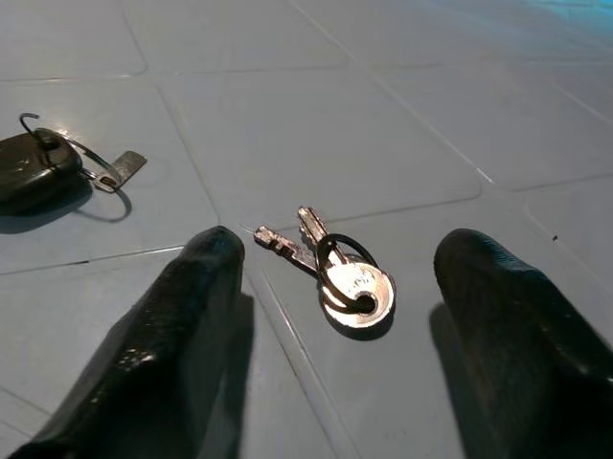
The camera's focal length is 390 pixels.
Question: The car key at pixel <39, 167> is how far from the camera (inches)? Reply in plain English.
Answer: The car key at pixel <39, 167> appears at a camera distance of 4.8 in.

Question: Let me know the depth of point <480, 126>. In inches, please. Reply in plain English.
Answer: The distance between the lens and point <480, 126> is 7.8 in.

Question: For my depth test, please say which of point <337, 130> and point <292, 235> is the farther object. Reply in plain English.
Answer: Comparing point <337, 130> with point <292, 235>, the object at greater depth is point <337, 130>.

Question: So how far away from us is point <240, 387> in this picture (inches)? Reply in plain English.
Answer: Along the camera's viewing axis, point <240, 387> is 3.8 in out.

Question: What's the depth of point <449, 183> in this frame (inches)? Reply in plain English.
Answer: The estimated depth of point <449, 183> from the camera is 6.4 in.

Question: Which of point <382, 321> and point <558, 102> is the camera farther from? Reply in plain English.
Answer: Measured from the camera, the farther of point <382, 321> and point <558, 102> is point <558, 102>.

Question: How far from the car key at pixel <39, 167> is point <382, 321> (inches)? Reply in plain English.
Answer: The segment joining point <382, 321> and the car key at pixel <39, 167> has a length of 4.6 in.

